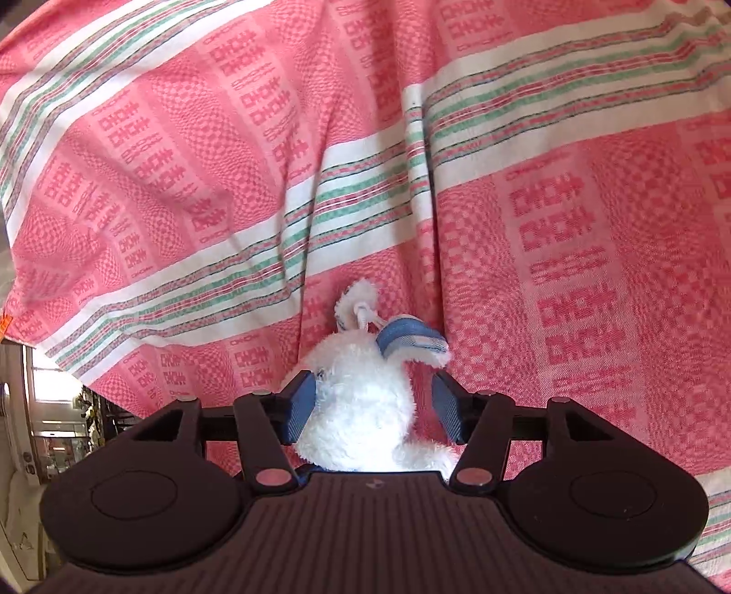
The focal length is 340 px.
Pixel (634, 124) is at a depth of 12 centimetres.
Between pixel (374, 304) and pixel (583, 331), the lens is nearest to pixel (583, 331).
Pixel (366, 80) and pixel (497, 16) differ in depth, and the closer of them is pixel (497, 16).
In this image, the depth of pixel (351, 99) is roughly 21 centimetres.
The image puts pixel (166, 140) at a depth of 21 centimetres.
